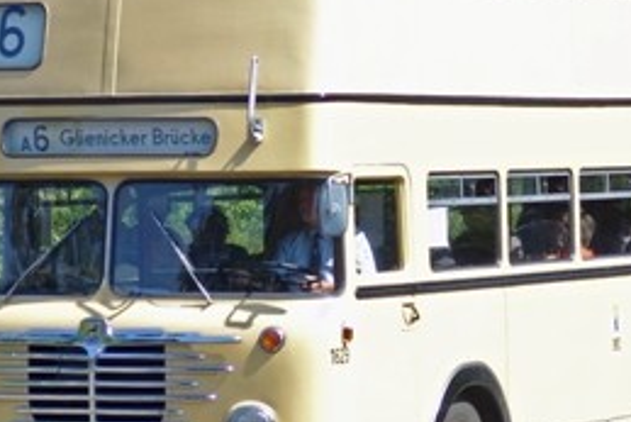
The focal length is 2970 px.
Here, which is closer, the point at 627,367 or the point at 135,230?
the point at 135,230

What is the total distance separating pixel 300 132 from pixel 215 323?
3.72 feet

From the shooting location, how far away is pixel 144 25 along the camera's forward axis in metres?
16.5

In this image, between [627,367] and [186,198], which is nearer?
[186,198]

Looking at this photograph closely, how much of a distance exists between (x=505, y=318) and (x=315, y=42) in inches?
105

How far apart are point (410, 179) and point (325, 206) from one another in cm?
114

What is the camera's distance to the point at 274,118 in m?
16.2

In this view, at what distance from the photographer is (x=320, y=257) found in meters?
16.2

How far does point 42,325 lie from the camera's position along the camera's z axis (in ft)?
53.7

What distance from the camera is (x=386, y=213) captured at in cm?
1684

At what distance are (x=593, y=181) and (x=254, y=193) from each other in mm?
3652

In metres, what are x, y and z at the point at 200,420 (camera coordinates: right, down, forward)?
(-0.62, 1.13, 16.02)

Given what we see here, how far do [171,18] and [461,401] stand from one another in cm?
297

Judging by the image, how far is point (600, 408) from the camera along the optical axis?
19.2 meters

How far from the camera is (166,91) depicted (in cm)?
1637

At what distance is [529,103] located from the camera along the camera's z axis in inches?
728

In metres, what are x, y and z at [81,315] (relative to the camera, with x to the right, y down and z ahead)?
(-1.28, 0.58, 16.28)

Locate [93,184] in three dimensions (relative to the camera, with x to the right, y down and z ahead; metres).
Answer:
(-1.24, -0.15, 16.57)

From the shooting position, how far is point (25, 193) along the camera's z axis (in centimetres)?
1680

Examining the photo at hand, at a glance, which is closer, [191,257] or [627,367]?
[191,257]

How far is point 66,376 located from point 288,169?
168cm
